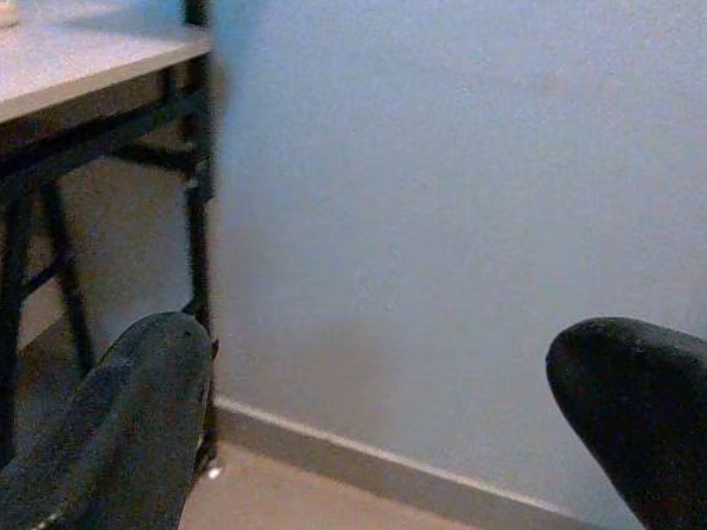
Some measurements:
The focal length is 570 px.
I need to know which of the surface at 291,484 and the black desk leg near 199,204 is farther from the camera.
the surface at 291,484

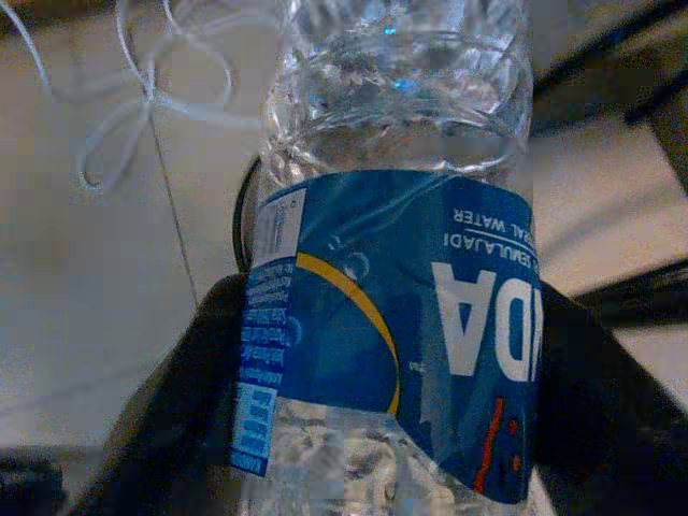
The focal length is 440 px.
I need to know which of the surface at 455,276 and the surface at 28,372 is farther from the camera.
the surface at 28,372

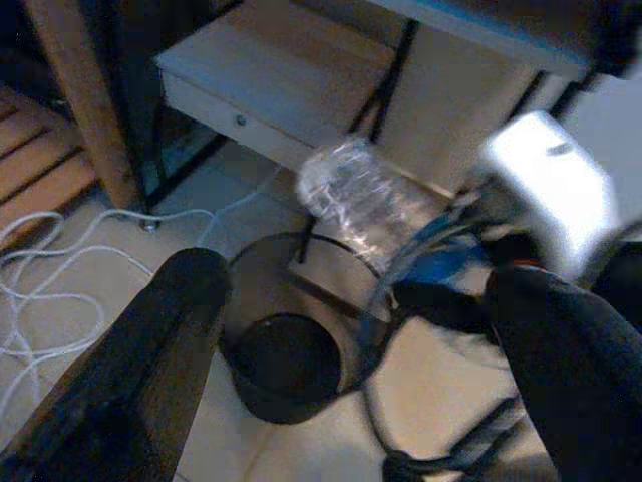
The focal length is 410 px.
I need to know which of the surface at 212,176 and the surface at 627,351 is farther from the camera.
the surface at 212,176

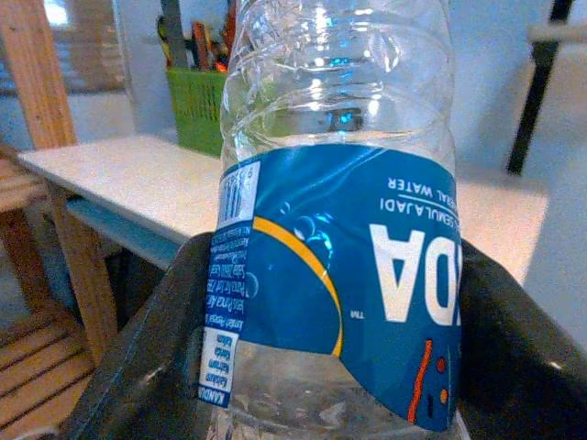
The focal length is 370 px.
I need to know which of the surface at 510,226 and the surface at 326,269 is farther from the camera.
the surface at 510,226

